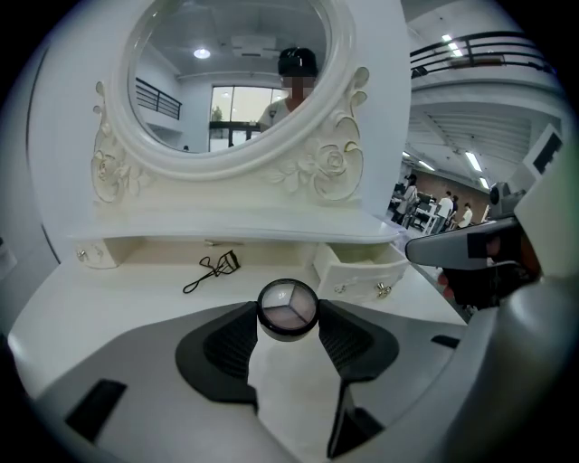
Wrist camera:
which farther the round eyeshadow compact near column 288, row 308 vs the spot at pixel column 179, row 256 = spot at pixel column 179, row 256
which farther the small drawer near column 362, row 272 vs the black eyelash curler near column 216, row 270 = black eyelash curler
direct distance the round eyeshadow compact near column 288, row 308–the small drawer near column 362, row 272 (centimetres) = 11
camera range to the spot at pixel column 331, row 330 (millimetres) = 76
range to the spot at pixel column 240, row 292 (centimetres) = 19
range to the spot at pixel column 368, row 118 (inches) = 10
